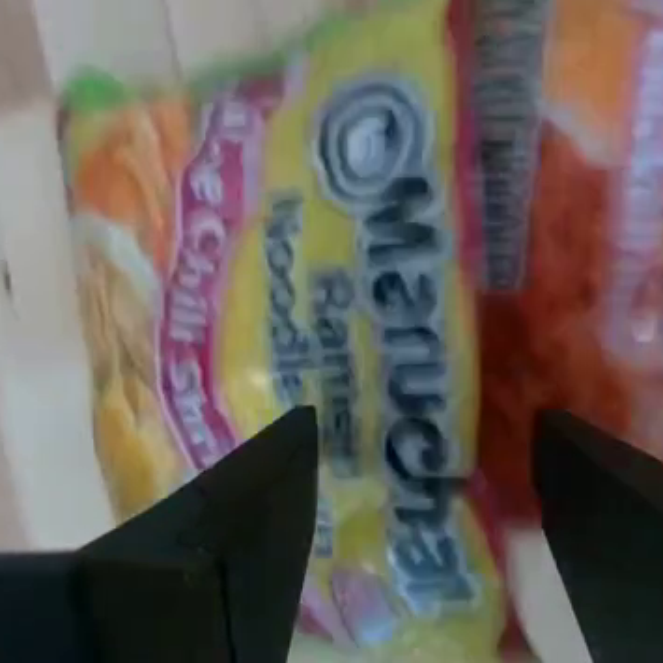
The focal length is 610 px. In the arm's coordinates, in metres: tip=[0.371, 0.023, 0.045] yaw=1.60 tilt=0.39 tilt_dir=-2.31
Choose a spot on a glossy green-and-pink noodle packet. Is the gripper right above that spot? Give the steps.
Glossy green-and-pink noodle packet: at (325, 327)
Where the gripper would land: (426, 432)
Offset right in the image ≈ -0.018 m
Offset up in the image ≈ 0.019 m
Image right, in the arm's axes = (cos(yaw), sin(yaw)) = (cos(1.60), sin(1.60)) = (-0.029, 1.000)
Image up, in the arm's axes = (-sin(yaw), cos(yaw)) = (-1.000, -0.029)
Move = offset right × image right + offset up × image up = -0.018 × (-0.029, 1.000) + 0.019 × (-1.000, -0.029) = (-0.018, -0.019) m
Target = tip + move = (0.371, 0.023) + (-0.018, -0.019) = (0.353, 0.004) m
Distance to move = √((-0.018)² + (-0.019)²) = 0.026 m
Lined up (within 0.02 m)? 0.026 ≥ 0.02, so no
